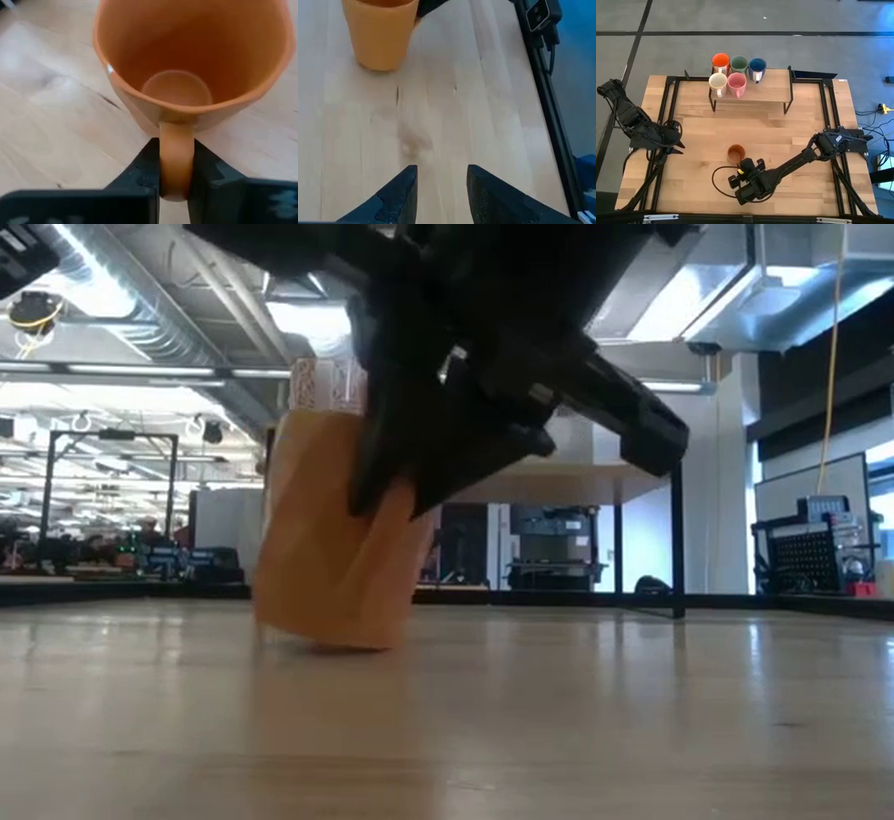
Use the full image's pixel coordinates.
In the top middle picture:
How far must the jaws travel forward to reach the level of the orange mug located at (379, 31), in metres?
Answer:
About 0.191 m, forward only.
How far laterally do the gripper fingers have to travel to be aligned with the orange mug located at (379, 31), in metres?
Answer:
Roughly 0.056 m to the left.
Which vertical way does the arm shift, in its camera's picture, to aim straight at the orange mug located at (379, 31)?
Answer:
The answer is up.
